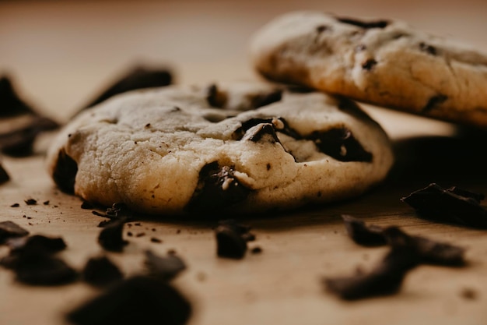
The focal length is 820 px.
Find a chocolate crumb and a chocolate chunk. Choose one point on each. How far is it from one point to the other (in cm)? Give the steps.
Chocolate crumb: at (363, 231), depth ≈ 16.1 cm
Chocolate chunk: at (375, 277), depth ≈ 14.3 cm
Gap across the image ≈ 0.7 cm
Depth gap = 16.1 - 14.3 = 1.8 cm
Total distance = √(gap across the image² + depth gap²) = √(0.7² + 1.8²) = 1.9 cm
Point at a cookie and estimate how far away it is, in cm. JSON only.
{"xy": [219, 150], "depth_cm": 17.8}
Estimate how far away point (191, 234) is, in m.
0.167
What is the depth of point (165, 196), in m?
0.175
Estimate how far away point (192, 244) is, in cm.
16.2
